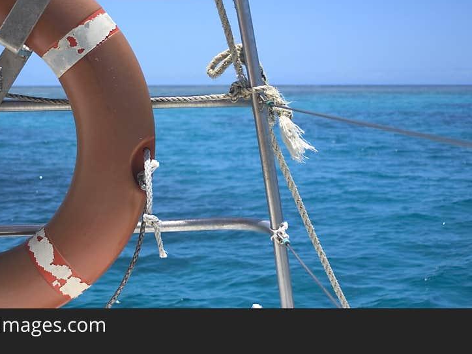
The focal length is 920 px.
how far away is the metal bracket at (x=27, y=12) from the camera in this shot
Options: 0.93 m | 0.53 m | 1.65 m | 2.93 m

1.65 m

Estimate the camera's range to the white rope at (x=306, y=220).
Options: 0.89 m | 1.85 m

1.85 m

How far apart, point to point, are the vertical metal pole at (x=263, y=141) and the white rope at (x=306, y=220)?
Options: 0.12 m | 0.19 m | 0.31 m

0.19 m

